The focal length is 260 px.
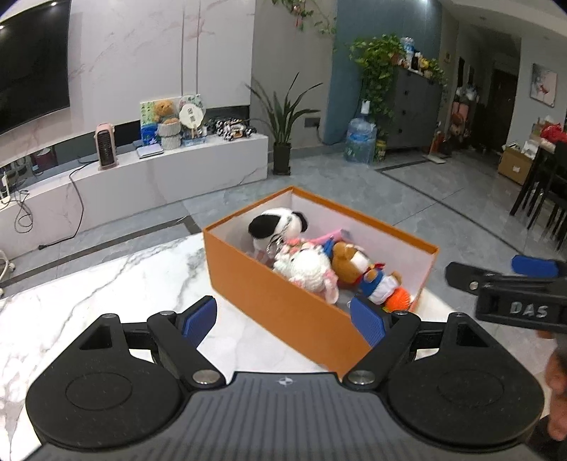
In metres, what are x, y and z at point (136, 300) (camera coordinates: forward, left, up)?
(0.386, 0.249, -0.106)

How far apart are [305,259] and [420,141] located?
3122 mm

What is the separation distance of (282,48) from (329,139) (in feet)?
3.247

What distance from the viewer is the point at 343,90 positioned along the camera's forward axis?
2105 millimetres

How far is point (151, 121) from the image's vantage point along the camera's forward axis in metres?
1.326

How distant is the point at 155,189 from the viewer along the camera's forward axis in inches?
53.68

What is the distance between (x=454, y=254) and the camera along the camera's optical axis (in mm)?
1217

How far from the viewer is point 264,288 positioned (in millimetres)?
322

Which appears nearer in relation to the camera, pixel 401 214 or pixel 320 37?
pixel 401 214

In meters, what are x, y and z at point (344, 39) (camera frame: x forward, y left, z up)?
(1.777, -0.521, 1.710)

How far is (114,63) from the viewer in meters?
1.012

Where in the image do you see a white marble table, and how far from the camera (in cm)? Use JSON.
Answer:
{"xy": [117, 280], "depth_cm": 41.6}

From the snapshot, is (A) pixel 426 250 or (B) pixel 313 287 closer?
(B) pixel 313 287

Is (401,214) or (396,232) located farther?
(401,214)

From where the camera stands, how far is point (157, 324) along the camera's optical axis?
86 millimetres

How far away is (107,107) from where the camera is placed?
1142mm

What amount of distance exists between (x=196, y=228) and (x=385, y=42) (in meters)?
2.264

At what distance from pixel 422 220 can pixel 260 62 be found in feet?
5.007
